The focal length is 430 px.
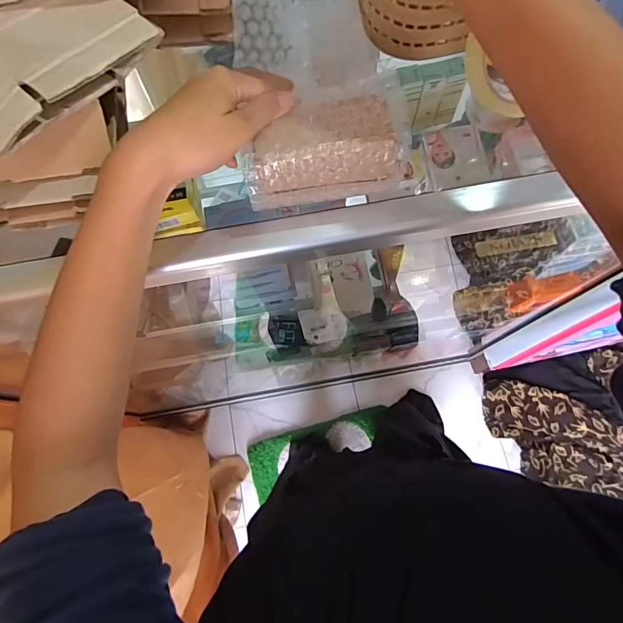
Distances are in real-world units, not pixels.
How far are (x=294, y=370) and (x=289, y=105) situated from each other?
85.3 centimetres

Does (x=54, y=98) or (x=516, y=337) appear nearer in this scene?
(x=54, y=98)

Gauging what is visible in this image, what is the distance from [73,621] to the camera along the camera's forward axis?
0.211 meters

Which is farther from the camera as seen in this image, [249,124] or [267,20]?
[267,20]

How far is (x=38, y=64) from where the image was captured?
287 mm

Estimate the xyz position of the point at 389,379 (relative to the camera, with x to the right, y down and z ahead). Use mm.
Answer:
(233, 204, 1300)

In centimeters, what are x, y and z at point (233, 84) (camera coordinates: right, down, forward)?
(-5.3, -15.3, 29.3)

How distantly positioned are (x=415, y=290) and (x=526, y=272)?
0.340m

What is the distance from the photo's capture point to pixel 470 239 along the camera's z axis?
1.384 m

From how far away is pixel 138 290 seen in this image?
297 millimetres

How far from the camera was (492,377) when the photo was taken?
128.7 centimetres

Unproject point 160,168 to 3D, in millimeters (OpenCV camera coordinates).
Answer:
(-94, -88, 269)

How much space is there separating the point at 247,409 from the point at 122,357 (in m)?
1.050

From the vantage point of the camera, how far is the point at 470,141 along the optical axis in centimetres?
57.8

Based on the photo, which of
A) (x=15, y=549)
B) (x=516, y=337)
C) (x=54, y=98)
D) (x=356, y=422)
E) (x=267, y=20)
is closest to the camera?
(x=15, y=549)

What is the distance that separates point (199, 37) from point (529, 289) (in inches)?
48.19

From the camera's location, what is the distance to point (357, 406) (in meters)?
1.301

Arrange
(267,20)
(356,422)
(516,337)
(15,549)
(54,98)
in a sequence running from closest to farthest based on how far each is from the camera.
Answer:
1. (15,549)
2. (54,98)
3. (267,20)
4. (516,337)
5. (356,422)

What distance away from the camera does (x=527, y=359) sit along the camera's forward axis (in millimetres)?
1056

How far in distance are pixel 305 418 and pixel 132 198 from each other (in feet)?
3.687

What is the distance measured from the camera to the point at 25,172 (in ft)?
1.025

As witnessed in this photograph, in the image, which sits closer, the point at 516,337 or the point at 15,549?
the point at 15,549

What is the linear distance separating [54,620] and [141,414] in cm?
105.1
